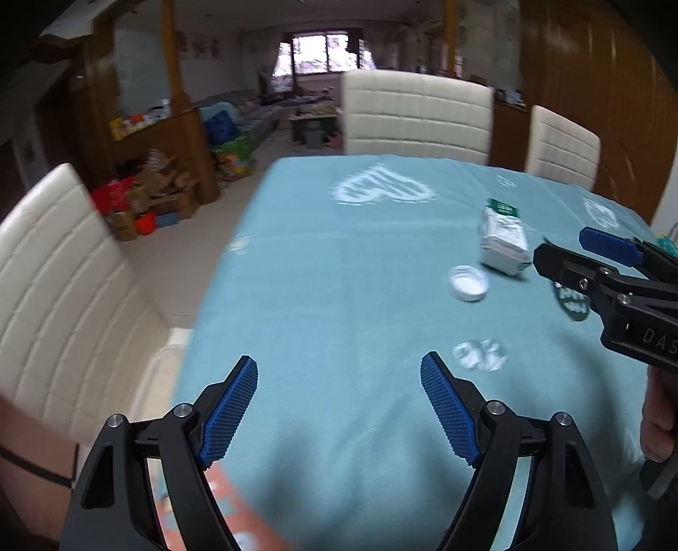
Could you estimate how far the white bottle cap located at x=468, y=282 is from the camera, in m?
0.242

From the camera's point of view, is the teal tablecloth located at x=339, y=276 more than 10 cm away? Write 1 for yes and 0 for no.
1

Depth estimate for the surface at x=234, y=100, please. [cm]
335.2

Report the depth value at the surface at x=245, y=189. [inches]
83.1

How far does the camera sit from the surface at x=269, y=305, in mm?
240

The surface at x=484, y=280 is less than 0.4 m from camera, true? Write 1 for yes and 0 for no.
1

